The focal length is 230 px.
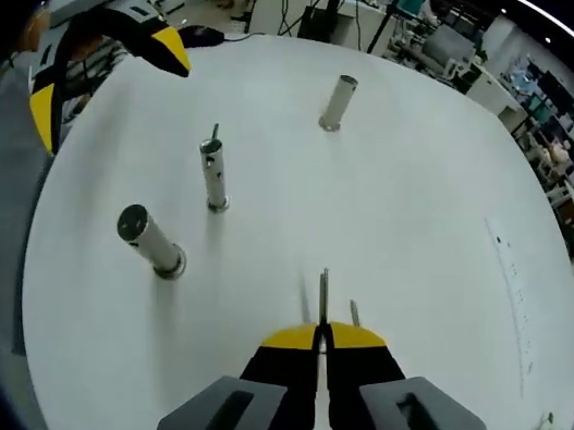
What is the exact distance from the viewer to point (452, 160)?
28.3cm

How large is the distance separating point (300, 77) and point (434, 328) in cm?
35.1

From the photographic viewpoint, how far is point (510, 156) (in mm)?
408

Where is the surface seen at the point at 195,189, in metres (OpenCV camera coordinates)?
(-0.076, -0.021, 0.180)

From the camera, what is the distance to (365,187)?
0.702ft

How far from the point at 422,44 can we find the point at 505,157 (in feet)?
7.585

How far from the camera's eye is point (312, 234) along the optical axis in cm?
17.9

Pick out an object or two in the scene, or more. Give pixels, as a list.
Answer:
- cotter pin (324,294)

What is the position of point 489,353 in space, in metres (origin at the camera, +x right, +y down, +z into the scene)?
(0.218, 0.155, 0.144)

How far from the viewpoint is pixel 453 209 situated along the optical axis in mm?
230

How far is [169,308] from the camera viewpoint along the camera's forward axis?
134 millimetres

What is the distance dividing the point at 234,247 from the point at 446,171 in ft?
0.945

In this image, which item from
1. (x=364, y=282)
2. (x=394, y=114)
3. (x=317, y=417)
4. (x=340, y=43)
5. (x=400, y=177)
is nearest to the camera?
(x=317, y=417)

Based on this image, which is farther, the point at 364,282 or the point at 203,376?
the point at 364,282

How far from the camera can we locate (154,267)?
14.4 centimetres

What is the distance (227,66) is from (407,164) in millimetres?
287

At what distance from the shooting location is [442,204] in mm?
229
